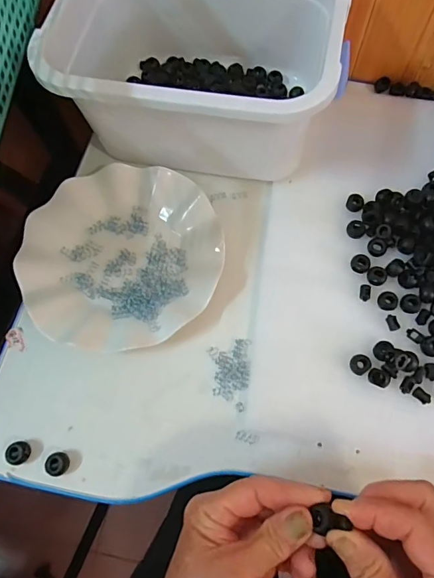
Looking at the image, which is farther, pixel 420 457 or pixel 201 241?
pixel 201 241

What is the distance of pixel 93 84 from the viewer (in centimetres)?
32.4

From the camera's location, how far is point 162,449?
34.7 cm

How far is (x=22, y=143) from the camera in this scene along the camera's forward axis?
1.848 ft

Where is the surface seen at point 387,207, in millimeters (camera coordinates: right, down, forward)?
(165, -79, 391)

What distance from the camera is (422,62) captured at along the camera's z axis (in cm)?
44.2

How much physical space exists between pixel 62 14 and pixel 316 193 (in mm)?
277

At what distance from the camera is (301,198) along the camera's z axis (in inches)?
16.30

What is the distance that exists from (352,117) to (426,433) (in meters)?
0.328

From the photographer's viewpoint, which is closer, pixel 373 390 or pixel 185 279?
pixel 373 390

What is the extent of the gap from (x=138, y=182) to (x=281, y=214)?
0.148m

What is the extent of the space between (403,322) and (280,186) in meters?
0.181

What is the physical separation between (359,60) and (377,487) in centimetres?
43.9

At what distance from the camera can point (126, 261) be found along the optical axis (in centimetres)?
40.2

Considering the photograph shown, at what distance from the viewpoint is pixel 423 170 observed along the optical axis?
41.6 cm

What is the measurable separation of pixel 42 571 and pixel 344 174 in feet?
3.131

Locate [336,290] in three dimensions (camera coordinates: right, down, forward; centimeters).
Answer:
(11.1, 0.2, 37.8)

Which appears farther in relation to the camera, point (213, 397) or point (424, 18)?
point (424, 18)

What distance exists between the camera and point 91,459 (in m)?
0.348

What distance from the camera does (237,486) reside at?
0.274m

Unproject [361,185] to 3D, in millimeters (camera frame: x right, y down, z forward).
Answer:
(147, -105, 411)
